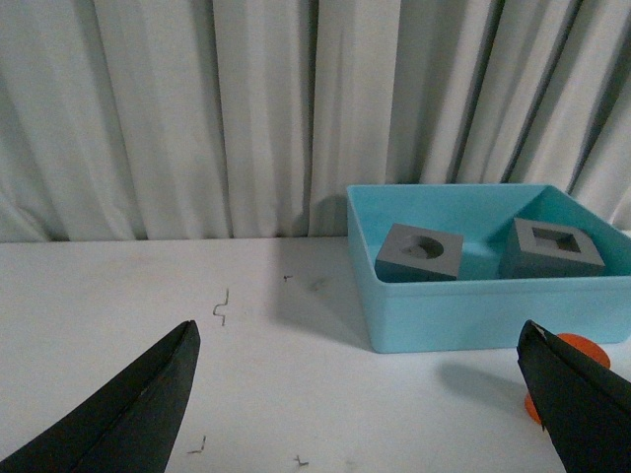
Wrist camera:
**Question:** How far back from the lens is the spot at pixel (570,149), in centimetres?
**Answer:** Around 58.8 cm

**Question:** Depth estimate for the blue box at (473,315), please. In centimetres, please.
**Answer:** Around 39.9 cm

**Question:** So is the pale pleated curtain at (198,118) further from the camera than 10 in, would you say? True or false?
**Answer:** True

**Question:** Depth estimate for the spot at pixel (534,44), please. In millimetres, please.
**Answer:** Around 486 mm

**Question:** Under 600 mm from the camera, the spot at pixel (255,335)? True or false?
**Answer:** True

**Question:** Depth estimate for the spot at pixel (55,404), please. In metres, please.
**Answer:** Around 0.374 m

